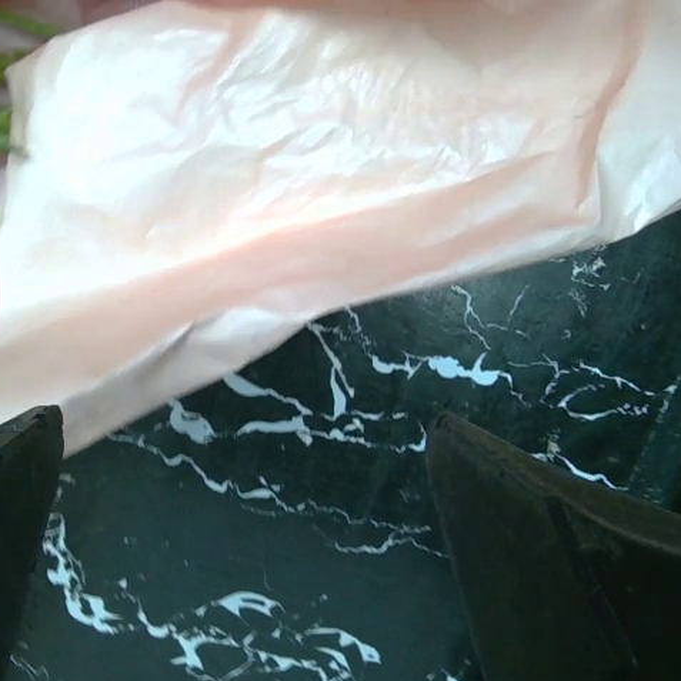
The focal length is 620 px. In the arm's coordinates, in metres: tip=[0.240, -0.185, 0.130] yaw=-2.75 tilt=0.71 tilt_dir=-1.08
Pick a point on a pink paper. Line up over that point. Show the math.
Pink paper: pixel (294, 163)
Spot straight below the gripper: (267, 346)
Gap right in the picture: about 0.011 m
Gap up in the picture: about 0.066 m
Picture right, in the arm's axes = (cos(yaw), sin(yaw)) = (cos(-2.75), sin(-2.75)) = (-0.924, -0.382)
Picture up, in the arm's axes = (-sin(yaw), cos(yaw)) = (0.382, -0.924)
Move = gap right * picture right + gap up * picture up = 0.011 * (-0.924, -0.382) + 0.066 * (0.382, -0.924) = (0.015, -0.065) m
New position = tip + move = (0.240, -0.185) + (0.015, -0.065) = (0.255, -0.250) m
Length of the move = sqrt(0.015^2 + (-0.065)^2) = 0.067 m
Lined up before moving (within 0.02 m)? 0.067 >= 0.02, so no
